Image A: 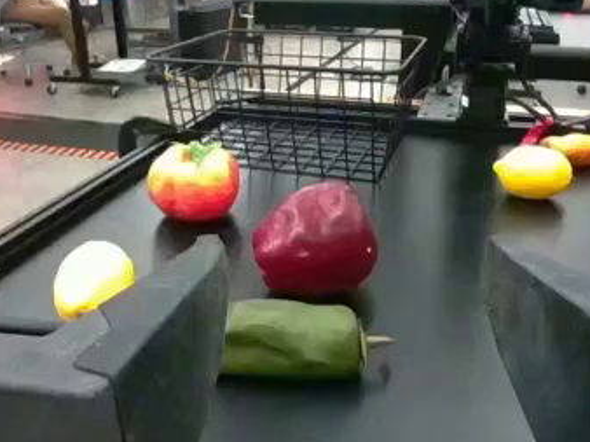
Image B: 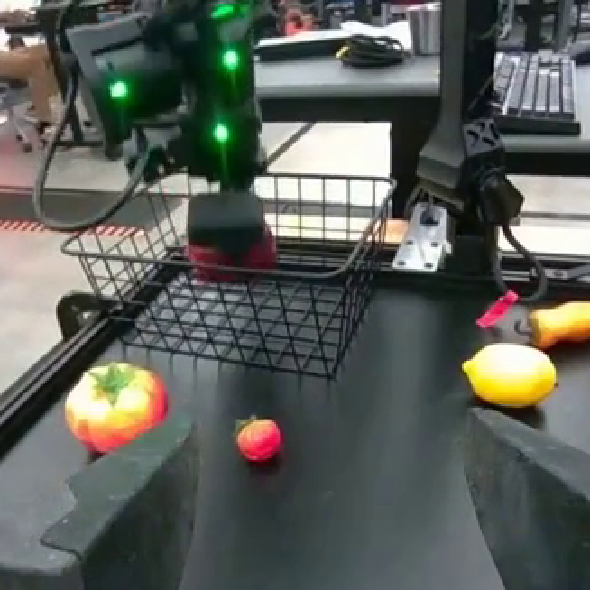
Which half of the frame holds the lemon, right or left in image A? right
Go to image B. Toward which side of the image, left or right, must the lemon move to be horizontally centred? left
